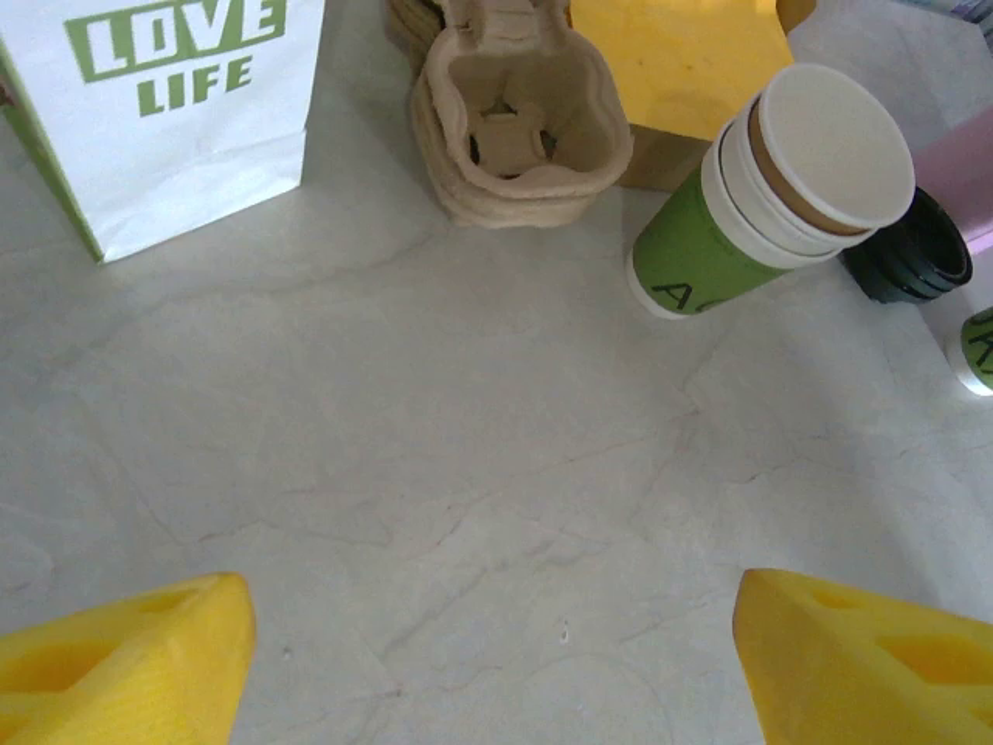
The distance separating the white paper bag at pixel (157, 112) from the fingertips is 23.0 cm.
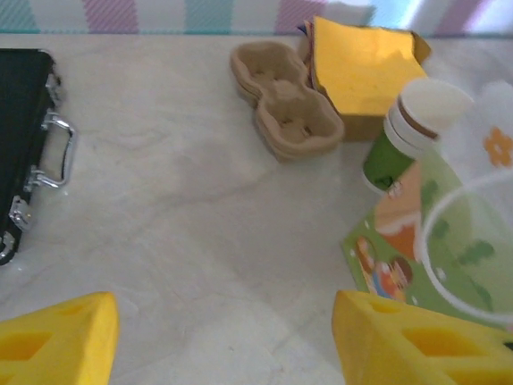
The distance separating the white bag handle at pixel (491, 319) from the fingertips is 24.2 cm.
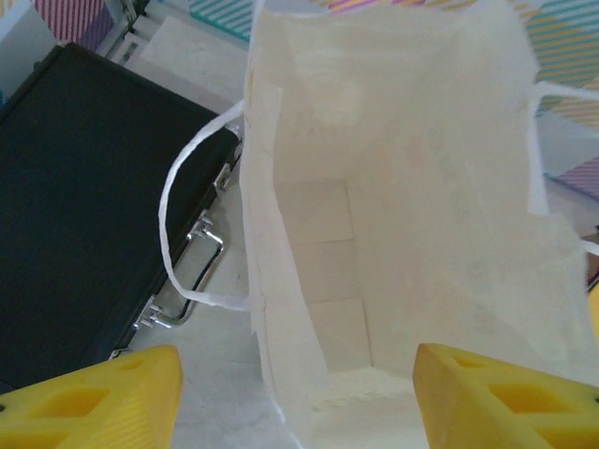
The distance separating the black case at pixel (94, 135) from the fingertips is 33.0 cm.
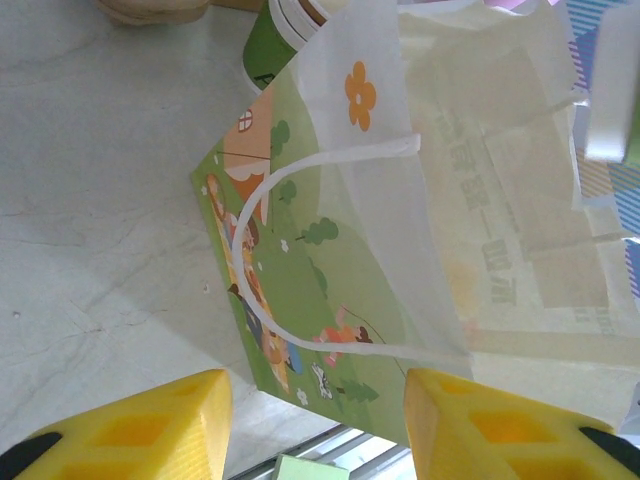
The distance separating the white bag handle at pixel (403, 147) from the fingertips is 8.5 cm.
